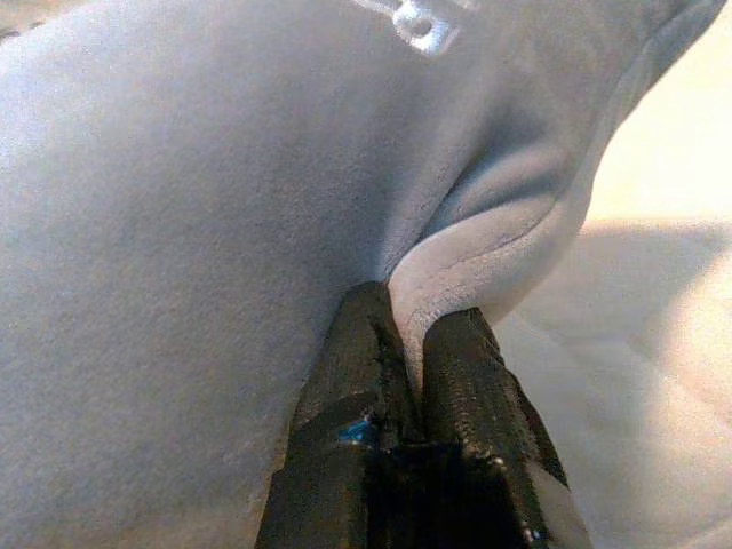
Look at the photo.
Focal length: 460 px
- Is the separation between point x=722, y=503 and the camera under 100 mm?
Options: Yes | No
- No
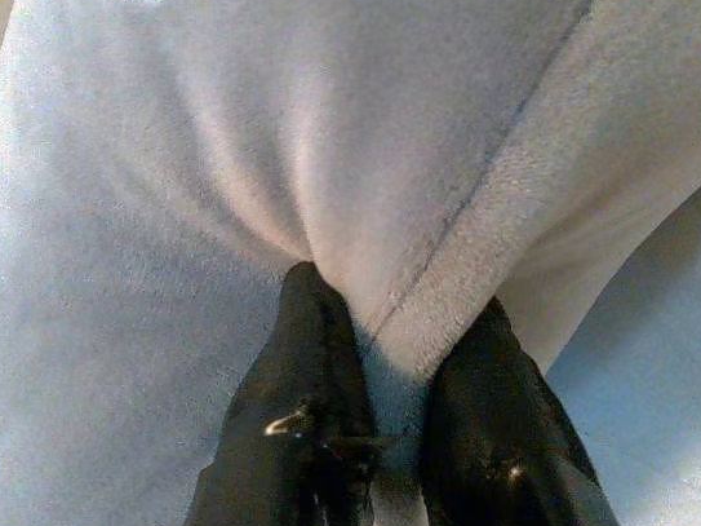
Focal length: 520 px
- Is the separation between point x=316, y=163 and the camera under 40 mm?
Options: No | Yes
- No
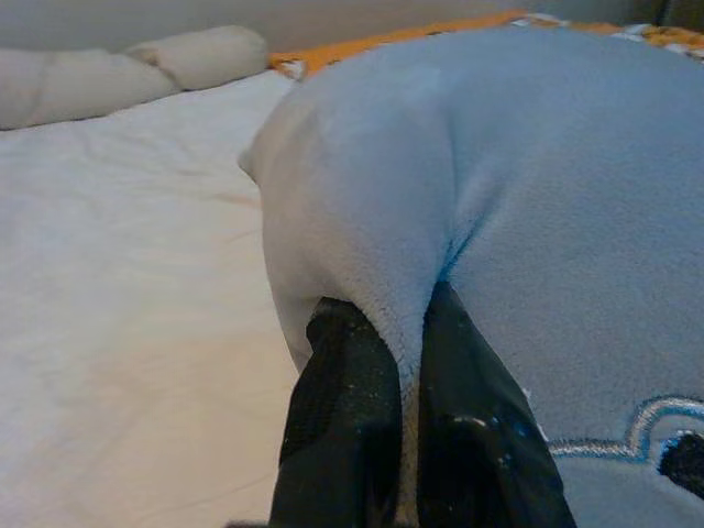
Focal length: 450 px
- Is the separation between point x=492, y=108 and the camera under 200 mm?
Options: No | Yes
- Yes
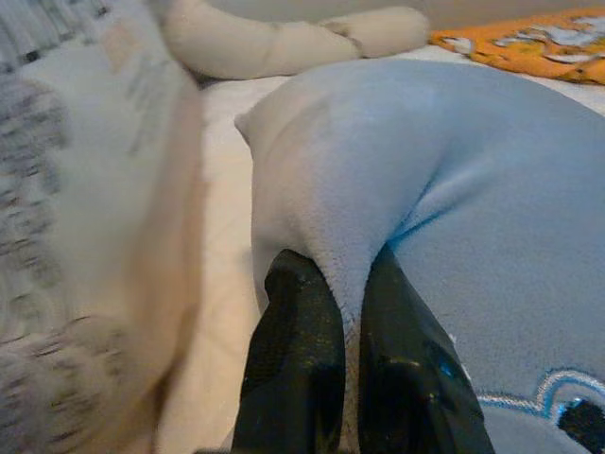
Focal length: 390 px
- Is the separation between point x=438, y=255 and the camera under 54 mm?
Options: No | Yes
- No
